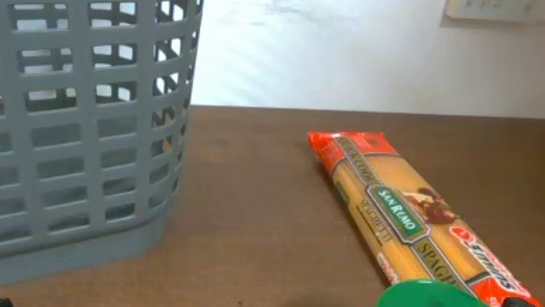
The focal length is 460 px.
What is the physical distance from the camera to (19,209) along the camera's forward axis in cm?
27.5

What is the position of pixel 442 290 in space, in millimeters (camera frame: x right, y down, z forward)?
(87, 70, 234)

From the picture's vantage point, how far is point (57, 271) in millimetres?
323

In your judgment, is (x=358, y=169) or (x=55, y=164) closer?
(x=55, y=164)

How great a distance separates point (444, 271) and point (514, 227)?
0.158m

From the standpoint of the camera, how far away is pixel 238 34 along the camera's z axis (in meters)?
0.587

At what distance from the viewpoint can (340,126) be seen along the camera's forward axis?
0.609 metres

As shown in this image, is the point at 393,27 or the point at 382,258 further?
the point at 393,27

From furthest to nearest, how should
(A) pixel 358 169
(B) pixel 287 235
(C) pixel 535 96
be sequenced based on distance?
(C) pixel 535 96 > (A) pixel 358 169 > (B) pixel 287 235

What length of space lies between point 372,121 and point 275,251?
0.317 metres

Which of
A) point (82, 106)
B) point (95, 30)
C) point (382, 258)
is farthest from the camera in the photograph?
point (382, 258)

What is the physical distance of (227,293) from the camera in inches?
13.00

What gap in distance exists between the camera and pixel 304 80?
0.629m

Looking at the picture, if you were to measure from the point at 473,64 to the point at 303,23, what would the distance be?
256 mm

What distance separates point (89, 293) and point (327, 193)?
0.241 meters

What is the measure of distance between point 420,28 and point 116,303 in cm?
50.9

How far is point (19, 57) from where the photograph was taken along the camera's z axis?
0.225m

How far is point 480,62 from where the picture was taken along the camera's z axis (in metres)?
0.653

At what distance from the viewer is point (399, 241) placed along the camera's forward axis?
0.365m

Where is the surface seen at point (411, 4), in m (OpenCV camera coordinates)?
(0.181, -0.193, 0.598)

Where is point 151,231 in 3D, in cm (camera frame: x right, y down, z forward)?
(-9.3, 6.0, 34.9)

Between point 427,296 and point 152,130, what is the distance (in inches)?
7.35

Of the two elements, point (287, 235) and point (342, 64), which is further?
point (342, 64)
